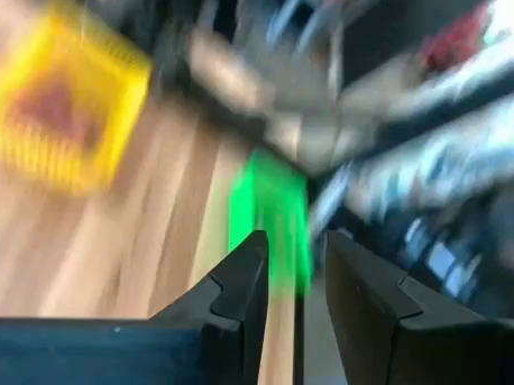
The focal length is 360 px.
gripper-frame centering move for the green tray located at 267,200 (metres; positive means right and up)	-0.009, -0.147
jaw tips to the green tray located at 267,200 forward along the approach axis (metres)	0.398
